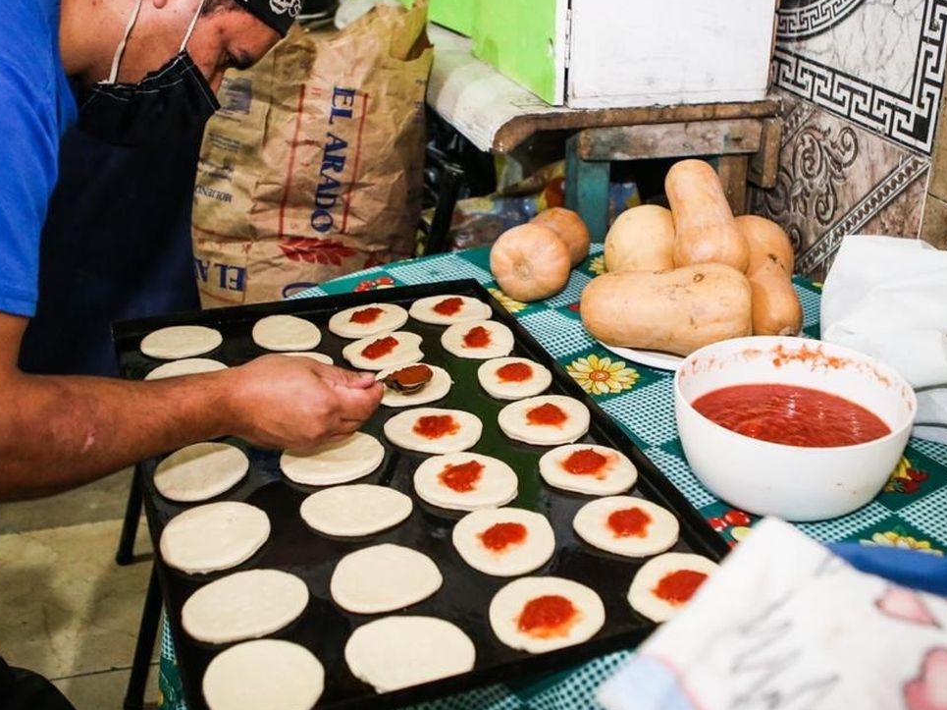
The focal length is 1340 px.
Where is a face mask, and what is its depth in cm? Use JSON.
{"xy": [149, 93], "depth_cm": 130.9}
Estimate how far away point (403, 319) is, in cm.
155.5
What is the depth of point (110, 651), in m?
1.966
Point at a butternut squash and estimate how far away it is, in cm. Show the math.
Location: (667, 307)
Edge pixels: (582, 312), (749, 303)
Apparent size = √((749 − 582)² + (312 − 303)²) = 167 px
Physical size ≈ 17.4 cm
Distance from the camera = focal length × physical size ÷ apparent size = 1340 × 17.4 ÷ 167 = 139.6 cm
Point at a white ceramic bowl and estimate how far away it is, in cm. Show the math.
Location: (782, 463)
Edge pixels: (673, 409), (906, 442)
Apparent size = √((906 − 673)² + (442 − 409)²) = 235 px
Physical size ≈ 20.6 cm
Distance from the camera = focal length × physical size ÷ apparent size = 1340 × 20.6 ÷ 235 = 117.5 cm
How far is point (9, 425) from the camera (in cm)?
105.6
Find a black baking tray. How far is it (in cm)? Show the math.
Location: (408, 533)
Edge pixels: (148, 502), (726, 546)
Apparent size = √((726 − 148)² + (546 − 502)²) = 580 px
Physical size ≈ 50.5 cm
Distance from the camera = focal length × physical size ÷ apparent size = 1340 × 50.5 ÷ 580 = 116.7 cm
